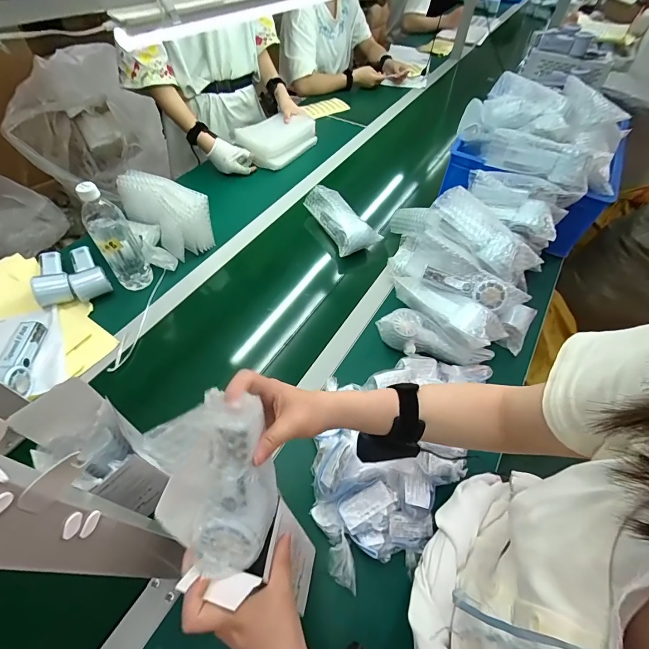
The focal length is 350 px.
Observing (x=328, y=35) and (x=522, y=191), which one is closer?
(x=522, y=191)

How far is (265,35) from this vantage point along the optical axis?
1.034 metres

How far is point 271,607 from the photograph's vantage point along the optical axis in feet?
1.000

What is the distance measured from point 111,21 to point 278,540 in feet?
2.018

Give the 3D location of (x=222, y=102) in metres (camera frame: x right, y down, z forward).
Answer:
(-0.287, -0.625, 0.998)

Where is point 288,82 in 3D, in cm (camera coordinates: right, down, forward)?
(-13.5, -91.8, 134.2)

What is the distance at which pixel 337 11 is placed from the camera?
133.0cm

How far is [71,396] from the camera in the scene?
366mm

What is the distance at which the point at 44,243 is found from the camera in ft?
3.957

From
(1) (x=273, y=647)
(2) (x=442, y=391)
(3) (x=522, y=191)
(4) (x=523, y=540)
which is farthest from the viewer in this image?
(3) (x=522, y=191)

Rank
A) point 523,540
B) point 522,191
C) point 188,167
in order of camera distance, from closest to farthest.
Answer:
point 523,540, point 522,191, point 188,167

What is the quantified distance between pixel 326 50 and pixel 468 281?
129.0 centimetres

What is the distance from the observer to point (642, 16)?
1.387 metres

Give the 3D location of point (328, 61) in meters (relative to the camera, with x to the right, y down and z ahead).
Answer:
(0.016, -1.068, 1.439)

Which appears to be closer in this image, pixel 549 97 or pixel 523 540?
pixel 523 540

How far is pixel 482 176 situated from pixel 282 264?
0.601 meters

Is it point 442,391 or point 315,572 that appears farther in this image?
point 315,572

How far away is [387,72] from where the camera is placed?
4.274 ft

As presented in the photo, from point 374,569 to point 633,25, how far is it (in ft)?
6.989

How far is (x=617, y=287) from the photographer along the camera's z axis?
133.1 cm

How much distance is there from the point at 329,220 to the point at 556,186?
460 mm

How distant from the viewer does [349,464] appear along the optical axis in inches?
19.14

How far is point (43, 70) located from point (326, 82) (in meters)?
1.033
